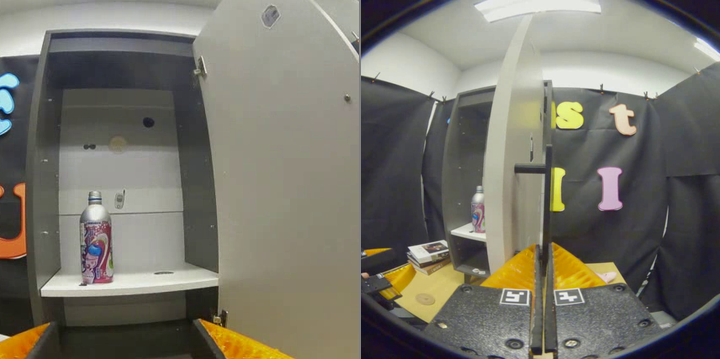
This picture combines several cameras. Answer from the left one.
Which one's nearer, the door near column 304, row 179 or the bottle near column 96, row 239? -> The door.
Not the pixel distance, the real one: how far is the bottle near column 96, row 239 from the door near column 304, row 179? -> Approx. 35.9 centimeters.
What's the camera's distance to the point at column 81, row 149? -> Approx. 71.7 centimeters.
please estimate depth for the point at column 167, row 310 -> Approx. 65.2 centimeters.
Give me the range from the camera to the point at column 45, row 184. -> Approx. 49.2 centimeters.
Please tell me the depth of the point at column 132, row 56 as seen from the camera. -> Approx. 57.0 centimeters.
